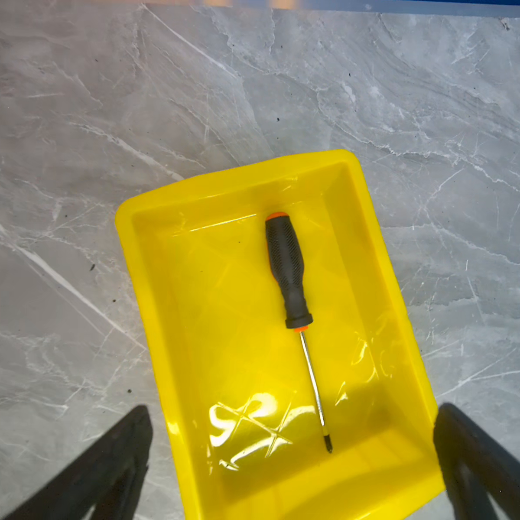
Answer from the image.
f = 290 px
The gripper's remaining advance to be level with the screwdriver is 15.7cm.
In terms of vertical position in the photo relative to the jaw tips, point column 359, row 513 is further down.
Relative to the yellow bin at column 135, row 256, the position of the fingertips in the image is lower.
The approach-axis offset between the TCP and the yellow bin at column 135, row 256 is 10.8cm.
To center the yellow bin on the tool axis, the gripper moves 10.7cm to the left and 0.2cm up.
